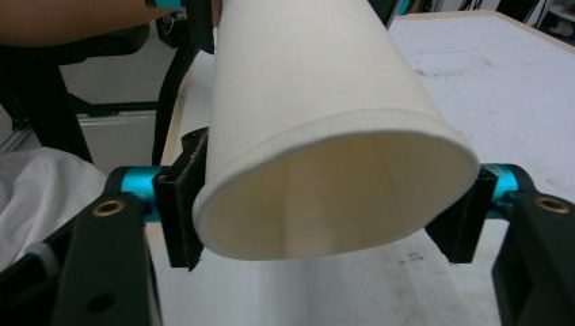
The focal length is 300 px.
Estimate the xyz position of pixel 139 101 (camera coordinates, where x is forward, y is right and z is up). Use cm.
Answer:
(167.5, -84.3, 35.6)

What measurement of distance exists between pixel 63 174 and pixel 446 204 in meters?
0.32

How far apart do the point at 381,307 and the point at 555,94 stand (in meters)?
0.33

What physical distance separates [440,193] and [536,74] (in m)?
0.39

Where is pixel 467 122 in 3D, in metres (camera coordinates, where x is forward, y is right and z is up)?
(0.283, 0.175, 0.039)

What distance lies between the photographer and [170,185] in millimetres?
79

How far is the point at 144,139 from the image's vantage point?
139.9 centimetres

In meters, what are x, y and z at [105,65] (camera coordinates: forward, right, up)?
(2.032, -1.262, 0.679)

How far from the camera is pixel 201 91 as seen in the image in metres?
0.34

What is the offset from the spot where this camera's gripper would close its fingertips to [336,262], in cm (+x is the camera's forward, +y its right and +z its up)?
(6.7, 2.2, -5.2)

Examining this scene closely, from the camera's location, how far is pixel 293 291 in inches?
6.58

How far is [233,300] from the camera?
0.16 metres

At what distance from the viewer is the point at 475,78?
35.0 cm

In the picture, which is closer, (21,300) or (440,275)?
(21,300)

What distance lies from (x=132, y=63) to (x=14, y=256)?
220.2 cm

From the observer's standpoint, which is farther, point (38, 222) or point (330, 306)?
point (38, 222)

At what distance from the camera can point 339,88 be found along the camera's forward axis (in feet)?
0.21

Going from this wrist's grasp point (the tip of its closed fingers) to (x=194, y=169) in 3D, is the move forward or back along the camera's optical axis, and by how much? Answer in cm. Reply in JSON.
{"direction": "back", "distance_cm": 2.3}

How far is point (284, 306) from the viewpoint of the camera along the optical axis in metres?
0.16

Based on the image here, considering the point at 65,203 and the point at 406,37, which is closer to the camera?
the point at 65,203

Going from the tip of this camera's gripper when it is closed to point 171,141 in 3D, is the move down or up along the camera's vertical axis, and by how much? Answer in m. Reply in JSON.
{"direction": "up", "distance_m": 0.028}

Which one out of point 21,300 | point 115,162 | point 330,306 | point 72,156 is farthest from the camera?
point 115,162

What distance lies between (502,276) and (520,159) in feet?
0.73

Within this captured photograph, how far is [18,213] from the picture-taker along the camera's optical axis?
8.72 inches

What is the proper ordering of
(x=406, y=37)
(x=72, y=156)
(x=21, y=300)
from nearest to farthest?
1. (x=21, y=300)
2. (x=72, y=156)
3. (x=406, y=37)

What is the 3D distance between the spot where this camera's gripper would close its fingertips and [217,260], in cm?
10.1

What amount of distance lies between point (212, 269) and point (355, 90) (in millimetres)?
151
